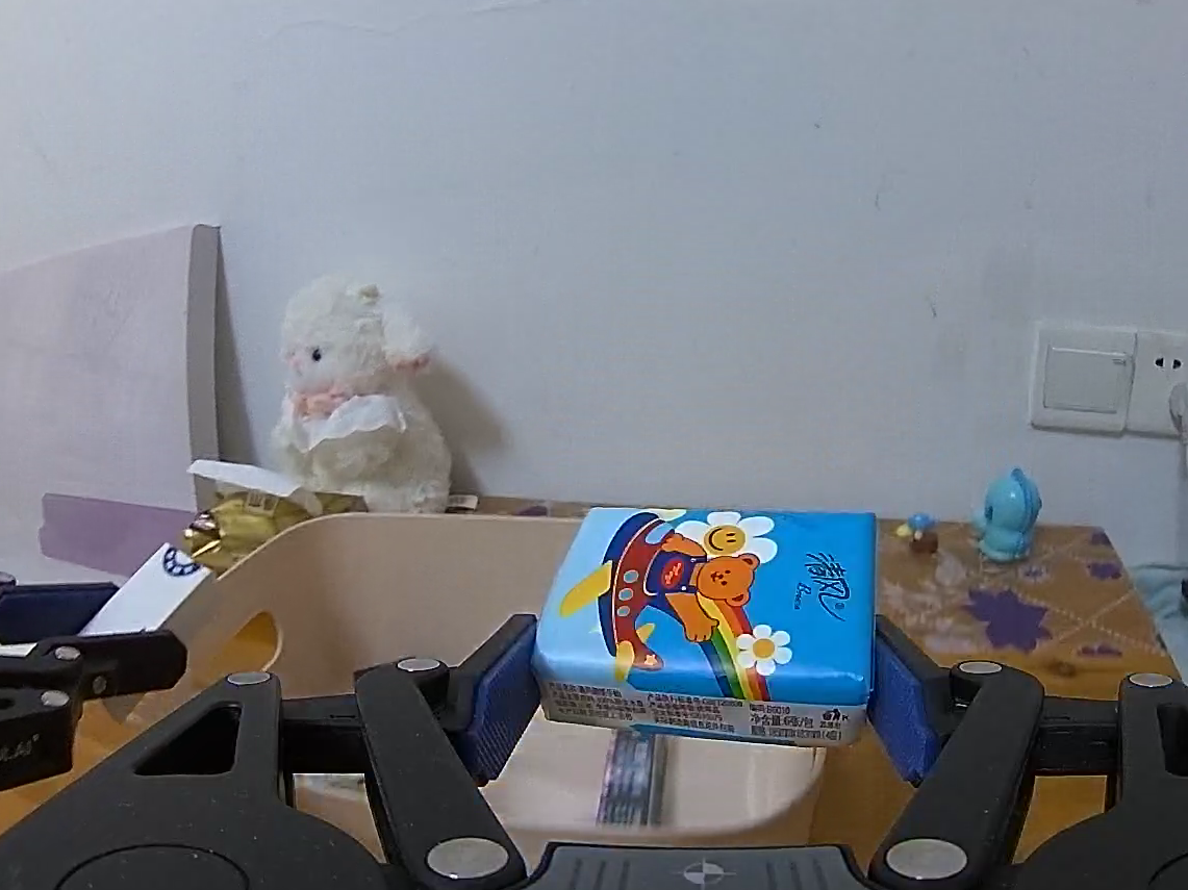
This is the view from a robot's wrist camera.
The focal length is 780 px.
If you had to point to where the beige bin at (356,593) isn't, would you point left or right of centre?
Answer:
right
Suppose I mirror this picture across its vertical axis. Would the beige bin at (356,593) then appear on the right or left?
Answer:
right
